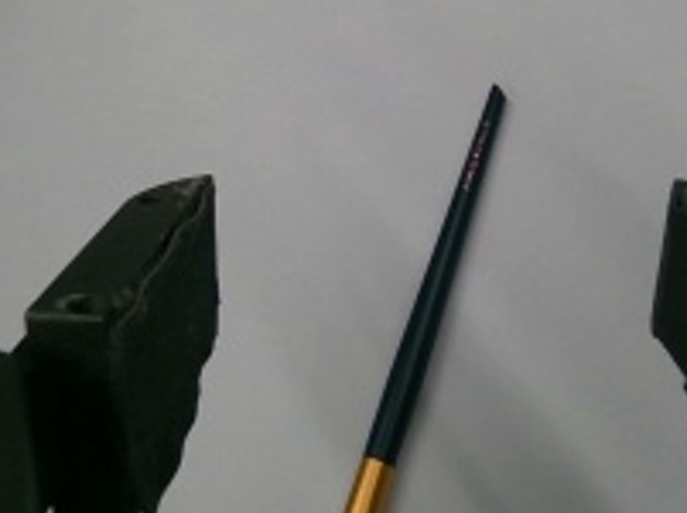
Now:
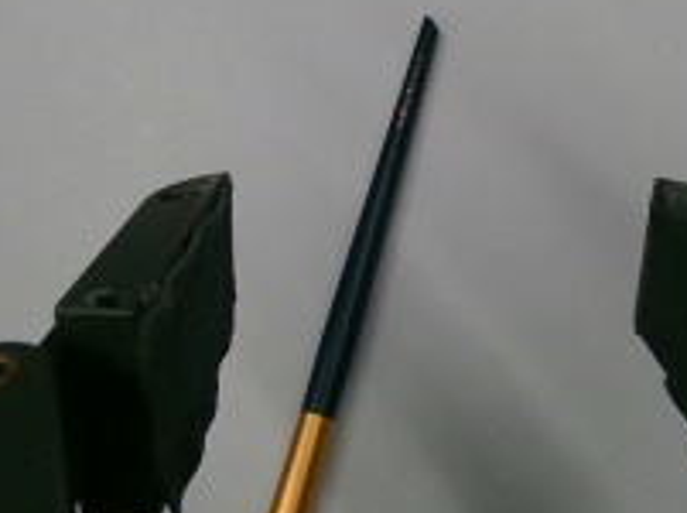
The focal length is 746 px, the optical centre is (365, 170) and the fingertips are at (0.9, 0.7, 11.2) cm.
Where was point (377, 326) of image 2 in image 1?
[439, 377]
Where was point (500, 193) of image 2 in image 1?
[563, 255]
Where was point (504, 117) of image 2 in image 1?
[568, 183]
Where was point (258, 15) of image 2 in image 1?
[337, 78]
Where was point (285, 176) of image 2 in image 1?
[356, 231]
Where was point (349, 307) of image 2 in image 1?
[413, 356]
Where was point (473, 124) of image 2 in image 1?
[538, 188]
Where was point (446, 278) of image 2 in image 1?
[507, 334]
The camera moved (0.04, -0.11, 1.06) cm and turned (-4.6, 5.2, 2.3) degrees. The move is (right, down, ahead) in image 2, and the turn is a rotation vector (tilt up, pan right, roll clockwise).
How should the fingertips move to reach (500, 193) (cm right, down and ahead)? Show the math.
Match in image 1: (563, 255)
Lens distortion: small
Without the rotation = (563, 255) rotated by (4.6, -5.2, -2.3) degrees = (493, 187)
Disparity in x = 493 - 500 = -7 px, too small to triangulate
Estimated depth ≈ 17.9 cm
Right of the camera = (x - centre x) · depth / focal length = (500 - 365) · 17.9 / 746 = 3.2 cm
Down from the camera = (y - centre y) · depth / focal length = (193 - 170) · 17.9 / 746 = 0.6 cm
Offset = (right, down, depth) - fingertips = (3.2, 0.6, 17.9) - (0.9, 0.7, 11.2) = (2.3, -0.1, 6.7) cm
Is that point where the fingertips would close? no
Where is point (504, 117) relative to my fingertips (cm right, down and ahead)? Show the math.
Match in image 1: (568, 183)
Lens distortion: small
Without the rotation = (568, 183) rotated by (4.6, -5.2, -2.3) degrees = (496, 117)
Disparity in x = 496 - 504 = -8 px, too small to triangulate
Estimated depth ≈ 18.9 cm
Right of the camera = (x - centre x) · depth / focal length = (504 - 365) · 18.9 / 746 = 3.5 cm
Down from the camera = (y - centre y) · depth / focal length = (117 - 170) · 18.9 / 746 = -1.3 cm
Offset = (right, down, depth) - fingertips = (3.5, -1.3, 18.9) - (0.9, 0.7, 11.2) = (2.6, -2.0, 7.7) cm
Is that point where the fingertips would close? no
